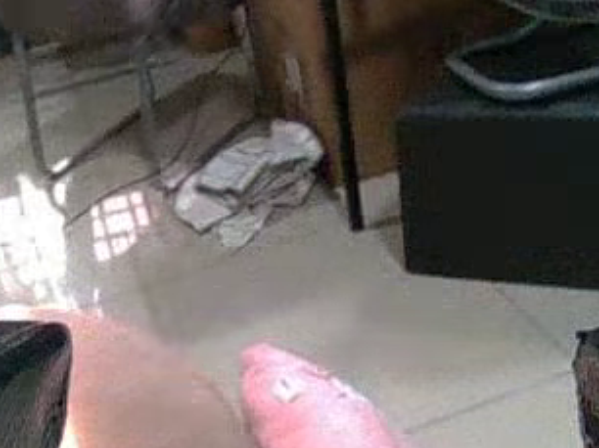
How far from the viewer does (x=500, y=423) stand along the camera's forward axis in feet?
3.439

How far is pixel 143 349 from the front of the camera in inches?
28.87

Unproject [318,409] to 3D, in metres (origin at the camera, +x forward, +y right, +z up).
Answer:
(0.676, 0.016, -0.160)

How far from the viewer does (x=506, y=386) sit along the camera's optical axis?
110.2 cm

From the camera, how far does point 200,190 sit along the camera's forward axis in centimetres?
161.6

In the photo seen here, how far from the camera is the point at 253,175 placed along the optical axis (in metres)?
1.525

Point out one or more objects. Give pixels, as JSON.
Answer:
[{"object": "black box", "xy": [590, 159]}]

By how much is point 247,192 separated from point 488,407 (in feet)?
2.156

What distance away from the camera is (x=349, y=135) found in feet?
4.602

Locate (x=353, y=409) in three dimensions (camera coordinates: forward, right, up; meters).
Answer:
(0.684, 0.046, -0.161)

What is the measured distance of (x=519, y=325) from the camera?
1.204 meters

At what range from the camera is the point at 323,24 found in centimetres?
129.9
